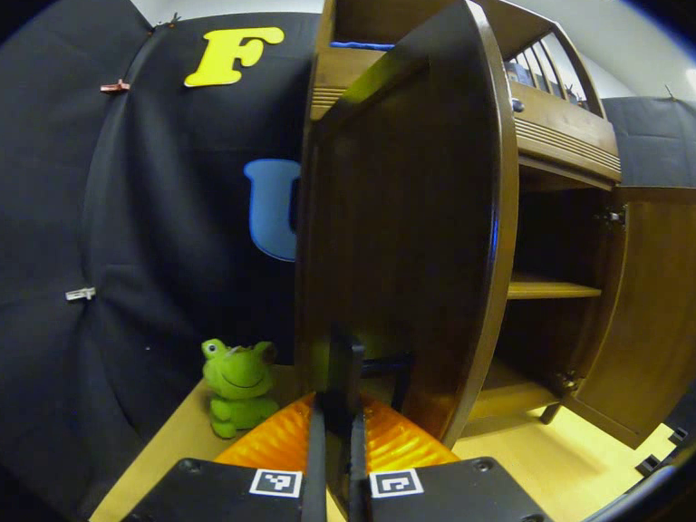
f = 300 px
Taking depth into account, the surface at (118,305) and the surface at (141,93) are 74.5 centimetres apart.
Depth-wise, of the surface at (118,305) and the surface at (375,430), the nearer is the surface at (375,430).
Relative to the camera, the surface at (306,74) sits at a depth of 70.4 centimetres.
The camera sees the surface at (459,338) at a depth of 10.7 centimetres.
